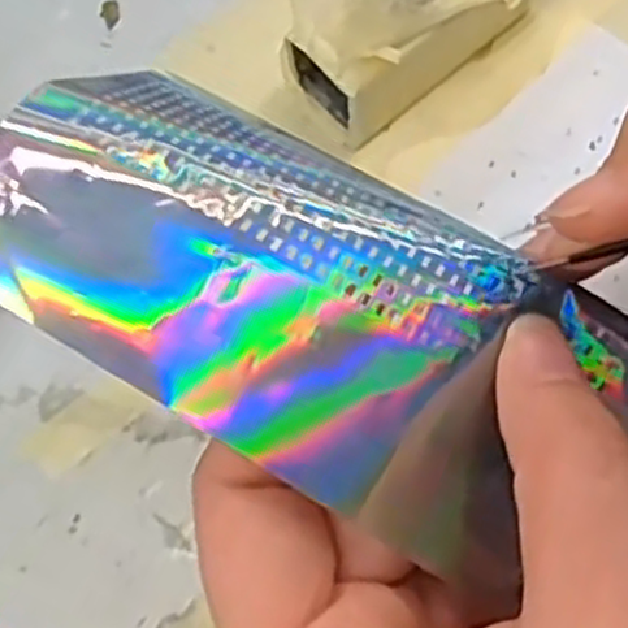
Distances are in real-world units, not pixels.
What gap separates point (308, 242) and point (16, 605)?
0.15 m

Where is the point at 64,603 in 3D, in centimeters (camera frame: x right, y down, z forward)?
(-6.1, 7.0, 26.1)

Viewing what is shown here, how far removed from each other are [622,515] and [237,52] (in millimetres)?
211

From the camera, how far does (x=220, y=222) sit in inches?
6.37

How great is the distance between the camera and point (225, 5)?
1.044 ft

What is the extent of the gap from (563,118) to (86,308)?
187 millimetres

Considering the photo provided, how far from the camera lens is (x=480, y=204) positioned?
0.938 ft

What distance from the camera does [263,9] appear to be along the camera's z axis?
0.32 m

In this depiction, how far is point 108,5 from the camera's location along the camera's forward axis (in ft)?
1.05

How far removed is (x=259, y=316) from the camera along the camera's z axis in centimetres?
16.2

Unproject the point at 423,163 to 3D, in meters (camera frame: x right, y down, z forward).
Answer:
(0.033, -0.046, 0.290)

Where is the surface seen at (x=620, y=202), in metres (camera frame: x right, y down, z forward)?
(0.049, -0.018, 0.151)

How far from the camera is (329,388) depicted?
0.16 meters

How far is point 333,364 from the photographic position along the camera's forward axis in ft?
0.54

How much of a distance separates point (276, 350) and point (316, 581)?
0.04m

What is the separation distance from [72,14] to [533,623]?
250 millimetres

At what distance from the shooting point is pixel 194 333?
0.522 feet
